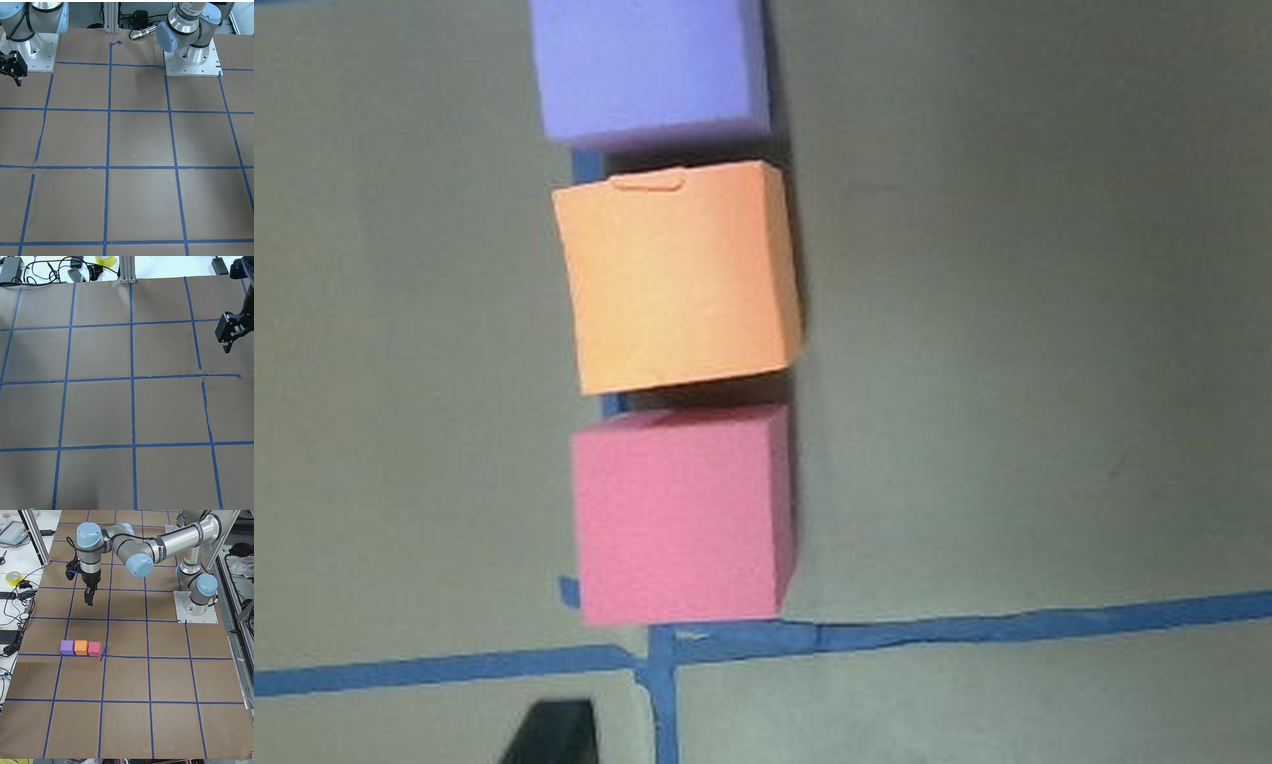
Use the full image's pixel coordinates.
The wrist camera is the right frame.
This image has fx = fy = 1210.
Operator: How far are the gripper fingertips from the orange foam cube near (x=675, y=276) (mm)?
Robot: About 216 mm
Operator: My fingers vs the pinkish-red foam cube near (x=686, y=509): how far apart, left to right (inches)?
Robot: Left by 2.9 in
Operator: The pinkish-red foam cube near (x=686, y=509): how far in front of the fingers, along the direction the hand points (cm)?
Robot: About 19.8 cm
